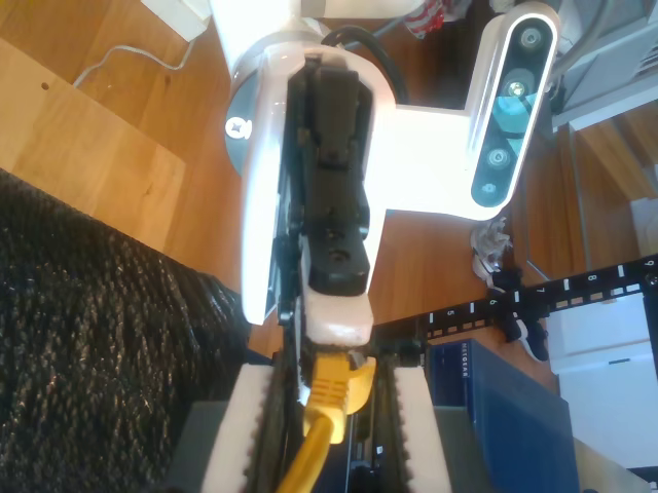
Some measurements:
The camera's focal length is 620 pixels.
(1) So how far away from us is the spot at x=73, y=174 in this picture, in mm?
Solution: 660 mm.
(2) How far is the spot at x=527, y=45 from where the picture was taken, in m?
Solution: 0.240 m.
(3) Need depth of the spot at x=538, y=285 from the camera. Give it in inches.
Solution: 21.6 in.
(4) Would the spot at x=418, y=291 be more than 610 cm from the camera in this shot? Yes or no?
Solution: No.
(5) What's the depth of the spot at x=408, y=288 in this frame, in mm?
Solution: 2416 mm.
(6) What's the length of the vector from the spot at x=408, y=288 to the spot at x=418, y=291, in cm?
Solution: 7.4 cm.
